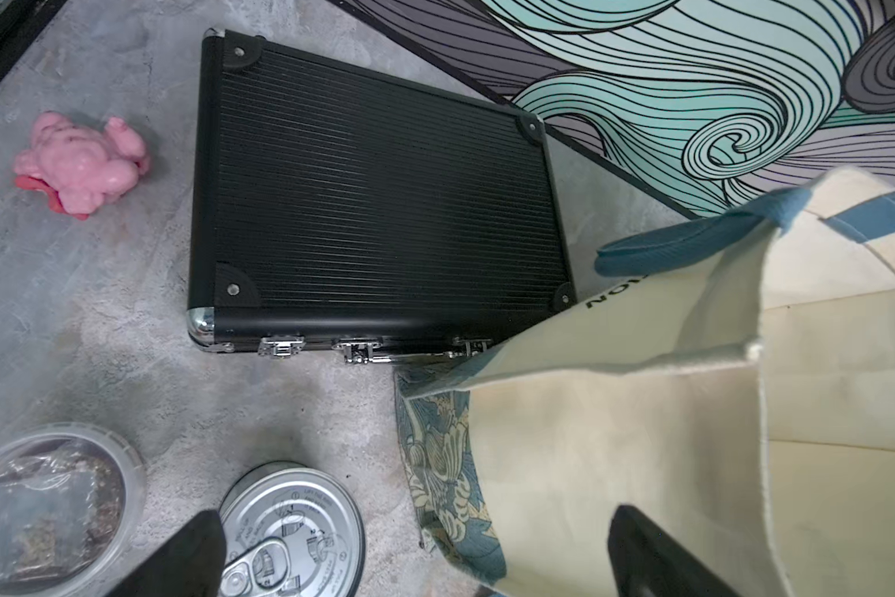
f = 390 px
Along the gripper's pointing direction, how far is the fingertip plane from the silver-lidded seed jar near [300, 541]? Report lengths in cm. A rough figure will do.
6 cm
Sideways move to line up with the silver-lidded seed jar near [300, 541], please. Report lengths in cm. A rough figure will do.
6 cm to the left
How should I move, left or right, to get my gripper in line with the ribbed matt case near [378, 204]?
left
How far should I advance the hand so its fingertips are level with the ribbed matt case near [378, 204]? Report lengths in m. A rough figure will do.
0.21 m
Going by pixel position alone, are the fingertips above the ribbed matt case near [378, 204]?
no
